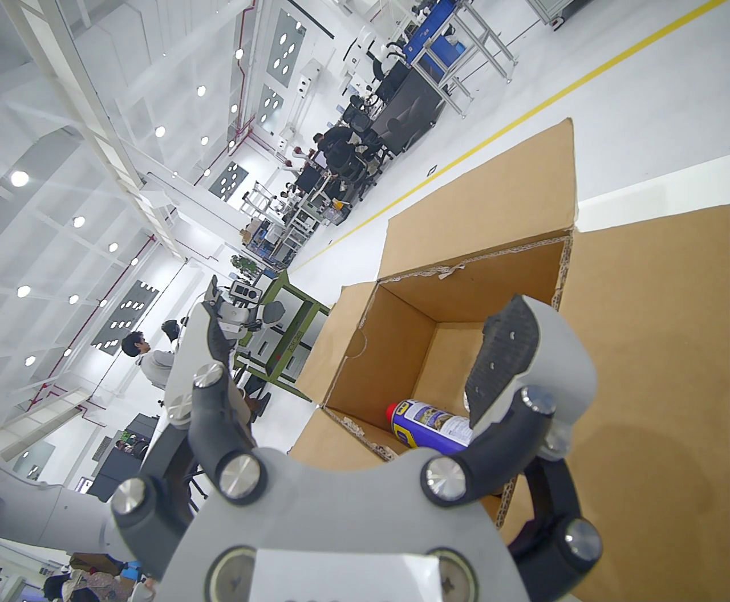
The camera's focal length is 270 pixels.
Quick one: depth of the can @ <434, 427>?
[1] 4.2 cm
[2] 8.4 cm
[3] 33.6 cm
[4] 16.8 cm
3
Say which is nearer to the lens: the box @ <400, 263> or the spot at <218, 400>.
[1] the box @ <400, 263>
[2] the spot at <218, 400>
2
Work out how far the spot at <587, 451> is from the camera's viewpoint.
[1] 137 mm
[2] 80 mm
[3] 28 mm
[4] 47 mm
1
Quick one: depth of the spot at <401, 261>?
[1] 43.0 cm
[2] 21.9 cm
1
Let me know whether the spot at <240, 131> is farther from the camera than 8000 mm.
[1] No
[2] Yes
1
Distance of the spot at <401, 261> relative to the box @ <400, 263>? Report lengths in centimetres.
0.3 cm
